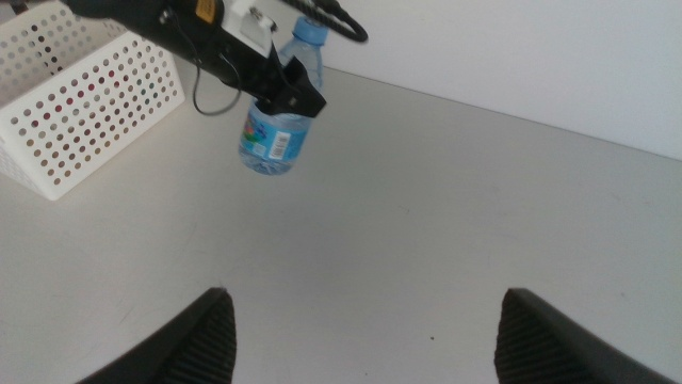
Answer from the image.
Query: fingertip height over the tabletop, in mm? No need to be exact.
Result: The fingertips are 319 mm off the tabletop.
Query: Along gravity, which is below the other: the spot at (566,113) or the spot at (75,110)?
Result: The one that's lower is the spot at (566,113).
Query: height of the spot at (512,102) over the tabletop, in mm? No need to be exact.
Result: Measured up from the tabletop, the spot at (512,102) is at 19 mm.
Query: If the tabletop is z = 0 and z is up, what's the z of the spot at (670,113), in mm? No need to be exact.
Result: Relative to the tabletop, the height of the spot at (670,113) is 61 mm.
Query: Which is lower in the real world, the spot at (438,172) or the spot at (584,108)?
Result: The one that's lower is the spot at (438,172).
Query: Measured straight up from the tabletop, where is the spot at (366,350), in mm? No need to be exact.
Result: The spot at (366,350) is 0 mm above the tabletop.
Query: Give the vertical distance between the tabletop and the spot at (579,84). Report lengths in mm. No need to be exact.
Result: Measured up from the tabletop, the spot at (579,84) is at 70 mm.
